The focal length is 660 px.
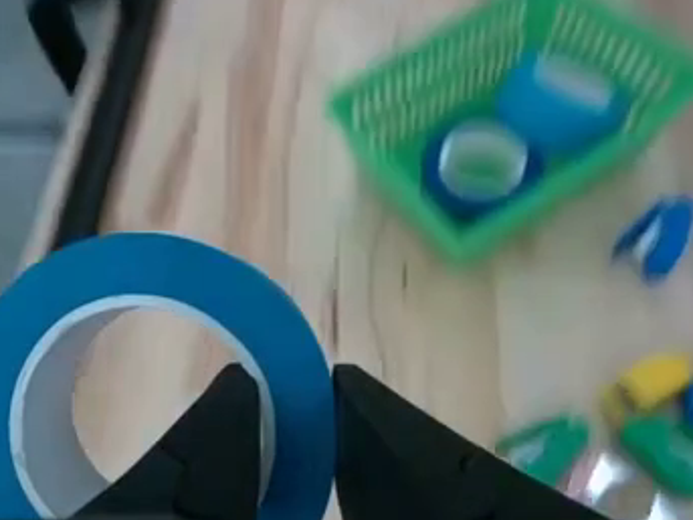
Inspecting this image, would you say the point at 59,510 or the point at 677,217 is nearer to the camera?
the point at 59,510

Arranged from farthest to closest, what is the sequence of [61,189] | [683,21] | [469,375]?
[683,21] → [61,189] → [469,375]

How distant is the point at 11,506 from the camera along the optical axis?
0.299 feet

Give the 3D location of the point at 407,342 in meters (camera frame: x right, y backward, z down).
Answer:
(0.029, -0.335, 0.041)

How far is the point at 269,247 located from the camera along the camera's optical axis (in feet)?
1.210

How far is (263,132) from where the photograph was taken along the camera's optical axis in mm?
413

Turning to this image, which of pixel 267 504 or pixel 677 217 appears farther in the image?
pixel 677 217

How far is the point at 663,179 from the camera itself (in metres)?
0.373

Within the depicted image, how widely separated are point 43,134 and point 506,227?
60.78 inches

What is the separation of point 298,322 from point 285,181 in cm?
30.2

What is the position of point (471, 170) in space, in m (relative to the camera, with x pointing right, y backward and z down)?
(0.063, -0.353, -0.046)

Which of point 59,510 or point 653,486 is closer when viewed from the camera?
point 59,510

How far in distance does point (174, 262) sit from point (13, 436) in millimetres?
36

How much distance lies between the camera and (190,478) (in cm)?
6.4

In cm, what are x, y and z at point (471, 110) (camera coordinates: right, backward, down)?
(7.3, -41.1, -8.9)

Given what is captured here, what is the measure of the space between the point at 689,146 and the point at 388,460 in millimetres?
363

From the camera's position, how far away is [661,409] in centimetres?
30.0

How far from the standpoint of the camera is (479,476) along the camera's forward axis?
0.070 m

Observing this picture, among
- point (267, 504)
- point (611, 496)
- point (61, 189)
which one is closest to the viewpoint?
point (267, 504)

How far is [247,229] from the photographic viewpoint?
376 millimetres

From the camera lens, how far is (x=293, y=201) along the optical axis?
38.4 cm

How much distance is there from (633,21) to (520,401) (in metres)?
0.197

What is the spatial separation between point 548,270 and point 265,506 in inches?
11.12
